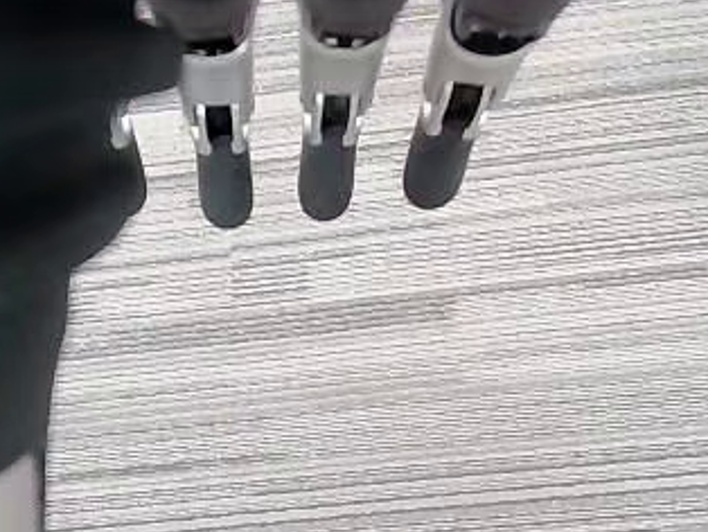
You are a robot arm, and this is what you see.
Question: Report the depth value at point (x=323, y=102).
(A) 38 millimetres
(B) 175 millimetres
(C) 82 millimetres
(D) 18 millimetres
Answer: B

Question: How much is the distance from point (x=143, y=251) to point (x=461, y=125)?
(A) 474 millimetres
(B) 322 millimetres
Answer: A

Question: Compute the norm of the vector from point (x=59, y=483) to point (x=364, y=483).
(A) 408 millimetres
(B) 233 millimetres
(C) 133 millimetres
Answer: B

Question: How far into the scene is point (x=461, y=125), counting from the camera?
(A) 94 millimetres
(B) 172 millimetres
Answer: B

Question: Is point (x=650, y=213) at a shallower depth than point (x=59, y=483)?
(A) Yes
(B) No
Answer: B

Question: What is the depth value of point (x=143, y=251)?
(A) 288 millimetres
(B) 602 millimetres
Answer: B

